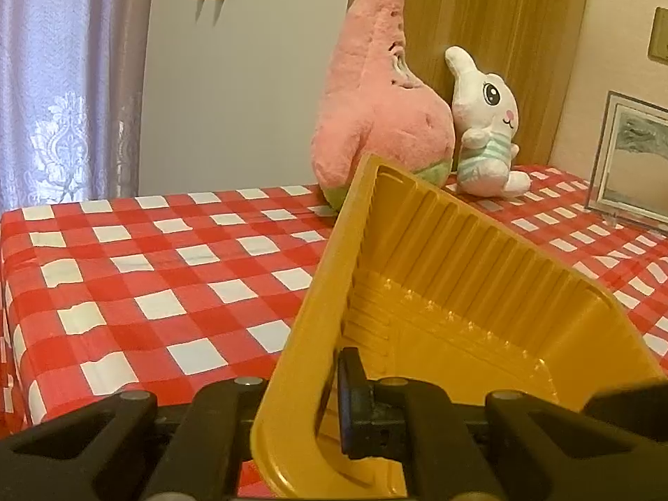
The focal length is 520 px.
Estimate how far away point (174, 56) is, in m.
1.016
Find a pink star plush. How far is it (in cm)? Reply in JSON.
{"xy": [378, 95], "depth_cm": 48.7}
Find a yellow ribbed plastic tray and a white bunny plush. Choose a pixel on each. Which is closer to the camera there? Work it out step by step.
Yellow ribbed plastic tray: pixel (448, 269), depth ≈ 33.9 cm
White bunny plush: pixel (485, 121), depth ≈ 61.3 cm
Depths: 33.9 < 61.3
Closer to the camera: yellow ribbed plastic tray
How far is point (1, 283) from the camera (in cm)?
35.5
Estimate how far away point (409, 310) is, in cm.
32.3
